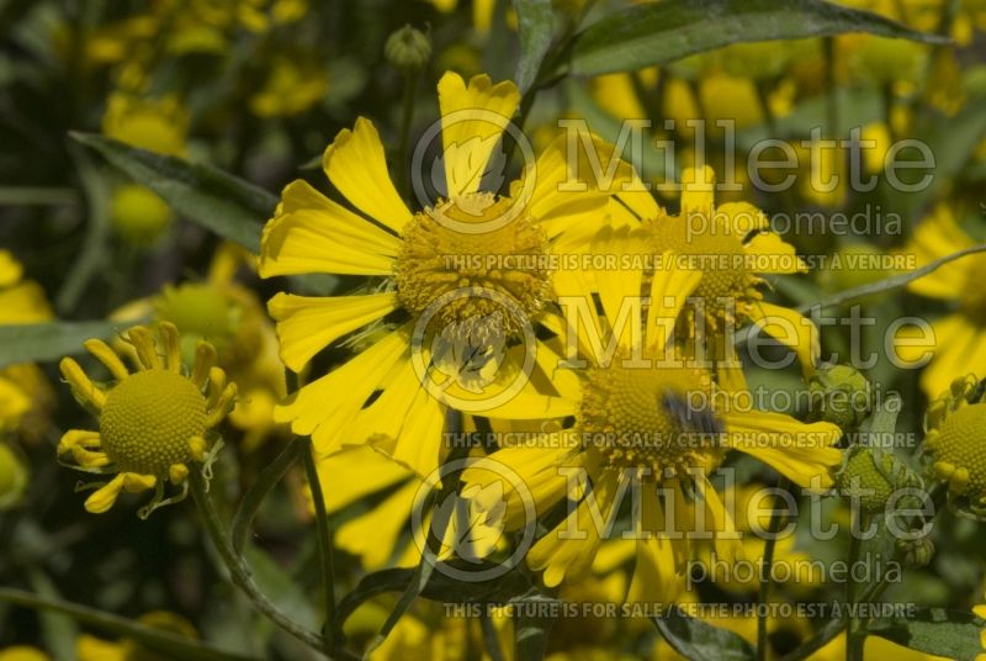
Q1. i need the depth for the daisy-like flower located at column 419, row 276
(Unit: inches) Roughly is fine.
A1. 9

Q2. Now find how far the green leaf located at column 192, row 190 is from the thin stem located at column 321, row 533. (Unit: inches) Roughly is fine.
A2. 2

